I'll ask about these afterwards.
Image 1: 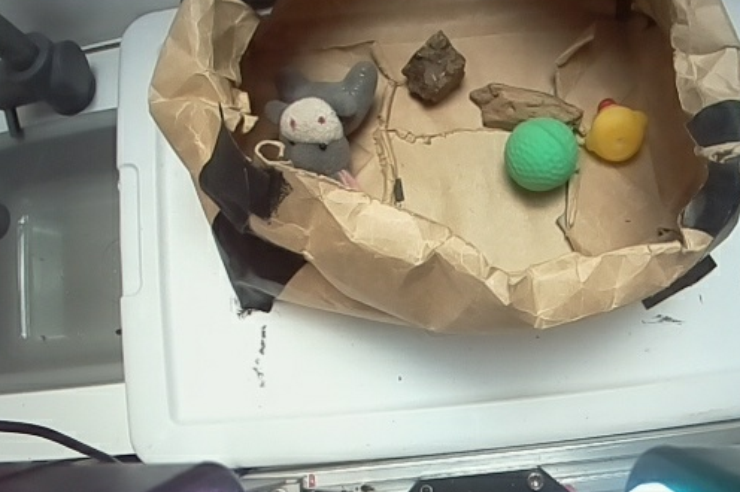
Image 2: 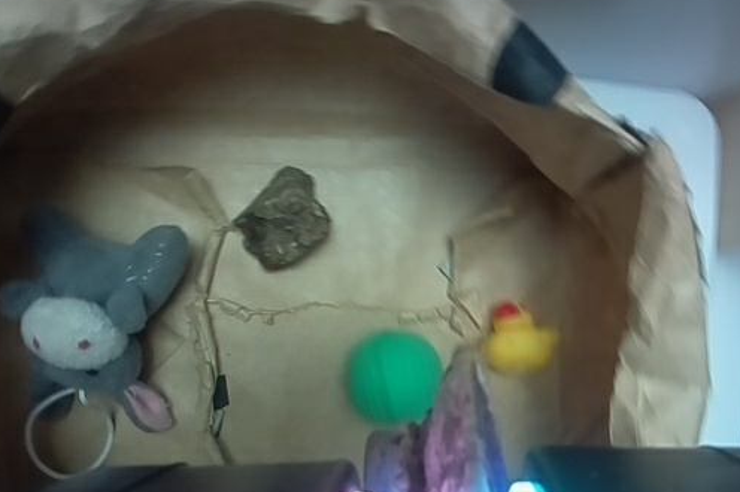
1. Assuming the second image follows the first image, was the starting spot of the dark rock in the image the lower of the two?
no
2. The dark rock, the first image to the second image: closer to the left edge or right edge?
left edge
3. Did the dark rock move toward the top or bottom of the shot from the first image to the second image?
bottom
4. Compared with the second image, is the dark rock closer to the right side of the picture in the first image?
yes
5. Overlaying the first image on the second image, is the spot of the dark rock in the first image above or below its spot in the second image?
above
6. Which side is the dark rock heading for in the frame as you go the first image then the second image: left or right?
left
